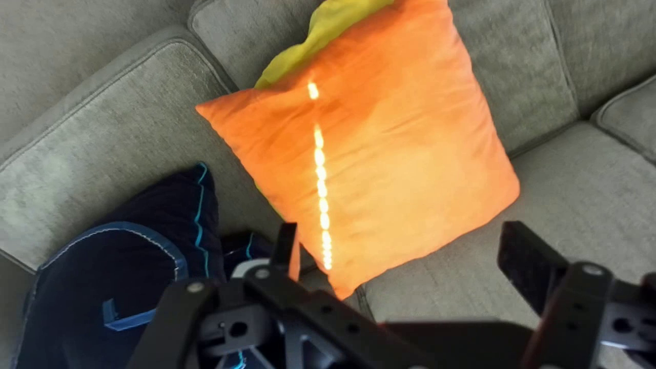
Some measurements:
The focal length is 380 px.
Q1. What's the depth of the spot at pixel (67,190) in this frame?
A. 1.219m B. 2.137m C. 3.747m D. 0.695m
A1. D

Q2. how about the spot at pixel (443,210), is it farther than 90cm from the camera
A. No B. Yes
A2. A

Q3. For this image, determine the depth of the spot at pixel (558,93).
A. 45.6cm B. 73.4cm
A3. B

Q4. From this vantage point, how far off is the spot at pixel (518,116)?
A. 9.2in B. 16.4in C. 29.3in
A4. C

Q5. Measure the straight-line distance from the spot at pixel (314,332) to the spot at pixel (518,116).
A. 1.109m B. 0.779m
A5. B

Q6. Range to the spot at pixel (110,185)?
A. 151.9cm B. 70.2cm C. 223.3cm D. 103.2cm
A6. B

